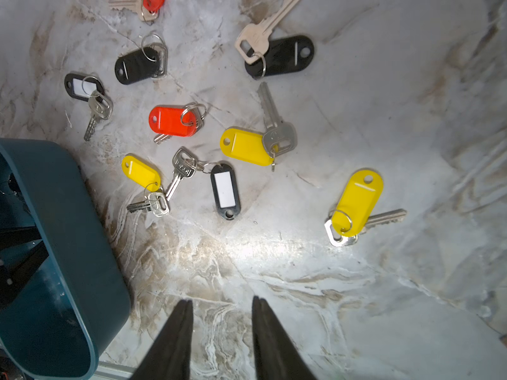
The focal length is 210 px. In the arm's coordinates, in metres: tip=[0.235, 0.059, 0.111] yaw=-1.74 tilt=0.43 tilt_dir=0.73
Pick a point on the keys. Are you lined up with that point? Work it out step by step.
Keys: pixel (176, 119)
Spot straight below the gripper: (263, 227)
Error right in the picture ~ -0.078 m
Error up in the picture ~ 0.086 m
Picture right, in the arm's axes = (cos(yaw), sin(yaw)) = (cos(-1.74), sin(-1.74)) = (-0.168, -0.986)
Picture up, in the arm's axes = (-sin(yaw), cos(yaw)) = (0.986, -0.168)
Move = error right * picture right + error up * picture up = -0.078 * (-0.168, -0.986) + 0.086 * (0.986, -0.168) = (0.098, 0.062) m
Goal = tip + move = (0.235, 0.059) + (0.098, 0.062) = (0.333, 0.121) m
Distance to move = sqrt(0.098**2 + 0.062**2) = 0.116 m
Lined up (within 0.02 m)? 0.116 >= 0.02, so no
